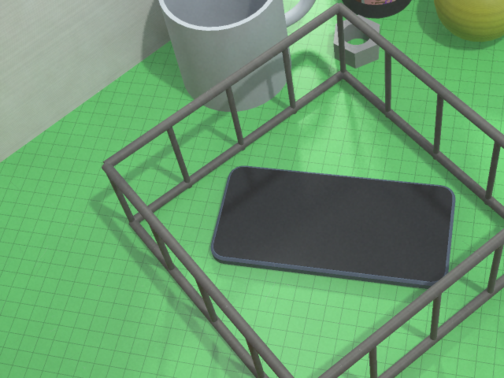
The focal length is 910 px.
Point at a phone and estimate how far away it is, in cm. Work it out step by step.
Location: (335, 226)
Endpoints: (219, 211), (451, 239)
Size in the image = √((451 - 219)² + (239 - 211)²) = 234 px
Actual size ≈ 15.1 cm
Distance from the camera = focal length × actual size / size in the image = 910 × 15.1 / 234 = 58.7 cm
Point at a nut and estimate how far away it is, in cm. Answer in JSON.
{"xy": [360, 51], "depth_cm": 64.9}
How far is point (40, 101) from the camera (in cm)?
64.7
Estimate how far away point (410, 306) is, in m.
0.477
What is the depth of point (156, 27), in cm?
68.0
